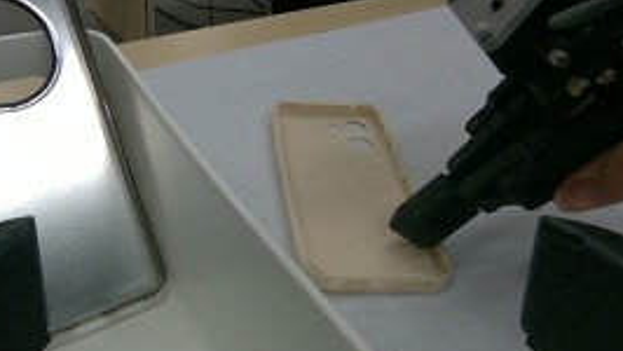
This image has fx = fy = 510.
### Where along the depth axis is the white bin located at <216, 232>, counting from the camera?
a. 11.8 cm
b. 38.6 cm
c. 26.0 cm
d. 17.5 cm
d

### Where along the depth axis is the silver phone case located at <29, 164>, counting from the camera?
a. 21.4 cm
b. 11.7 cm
a

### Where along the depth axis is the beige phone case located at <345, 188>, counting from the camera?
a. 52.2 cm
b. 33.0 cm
b

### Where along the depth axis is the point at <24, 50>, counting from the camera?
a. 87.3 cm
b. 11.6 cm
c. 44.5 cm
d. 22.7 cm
d

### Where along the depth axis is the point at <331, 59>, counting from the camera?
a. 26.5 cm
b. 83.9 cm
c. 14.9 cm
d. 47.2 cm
d

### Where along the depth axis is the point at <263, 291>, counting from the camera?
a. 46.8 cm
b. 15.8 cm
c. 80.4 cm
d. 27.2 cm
b

